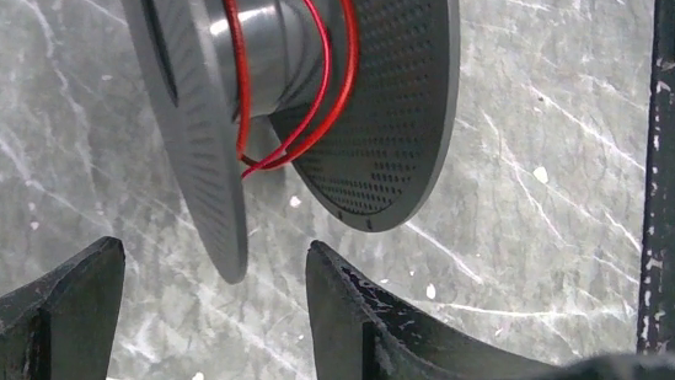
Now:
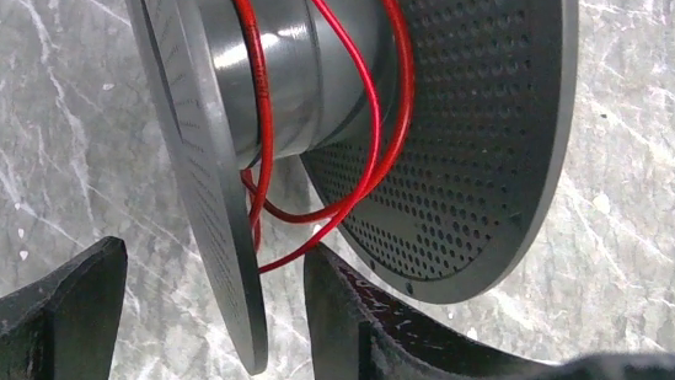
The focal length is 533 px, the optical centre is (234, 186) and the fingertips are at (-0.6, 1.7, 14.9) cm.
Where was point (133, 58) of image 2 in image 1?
[128, 52]
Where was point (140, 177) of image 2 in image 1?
[137, 156]
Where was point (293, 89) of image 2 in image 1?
[264, 57]
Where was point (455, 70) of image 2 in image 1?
[383, 43]
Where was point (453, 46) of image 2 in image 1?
[381, 24]
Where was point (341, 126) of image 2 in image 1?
[300, 88]
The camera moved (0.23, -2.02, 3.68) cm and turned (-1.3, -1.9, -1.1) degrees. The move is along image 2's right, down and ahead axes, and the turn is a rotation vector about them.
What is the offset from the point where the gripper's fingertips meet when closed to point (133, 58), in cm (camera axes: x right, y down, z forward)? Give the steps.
Match in image 1: (128, 52)
Lens distortion: small
Corrected for the turn = (128, 52) rotated by (1.3, 1.9, 1.1) degrees = (148, 38)
Disparity in y = 38 - 58 = -20 px
Pixels from centre = 38 - 186 = -148 px
Depth = (focal length · move down - pixels from centre · move ahead) / disparity = (533 · (-2.02) - (-148) · 3.68) / (-20) = (-1076.66 - (-544.64)) / (-20) = -532.02 / (-20) = 26.6 cm
Right of the camera = (x - centre x) · depth / focal length = (133 - 234) · 26.6 / 533 = -5.0 cm
Down from the camera = (y - centre y) · depth / focal length = (58 - 186) · 26.6 / 533 = -6.4 cm
From the fingertips = (right, down, depth) - fingertips = (-5.0, -6.4, 26.6) - (-0.6, 1.7, 14.9) = (-4.4, -8.1, 11.7) cm
Is that point where the fingertips would close? no
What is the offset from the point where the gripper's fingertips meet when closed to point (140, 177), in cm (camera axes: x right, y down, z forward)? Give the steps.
Match in image 1: (137, 156)
Lens distortion: small
Corrected for the turn = (137, 156) rotated by (1.3, 1.9, 1.1) degrees = (156, 142)
Disparity in y = 142 - 177 = -35 px
Pixels from centre = 142 - 186 = -44 px
Depth = (focal length · move down - pixels from centre · move ahead) / disparity = (533 · (-2.02) - (-44) · 3.68) / (-35) = (-1076.66 - (-161.92)) / (-35) = -914.74 / (-35) = 26.1 cm
Right of the camera = (x - centre x) · depth / focal length = (140 - 234) · 26.1 / 533 = -4.6 cm
Down from the camera = (y - centre y) · depth / focal length = (177 - 186) · 26.1 / 533 = -0.4 cm
From the fingertips = (right, down, depth) - fingertips = (-4.6, -0.4, 26.1) - (-0.6, 1.7, 14.9) = (-4.0, -2.1, 11.2) cm
Is that point where the fingertips would close? no
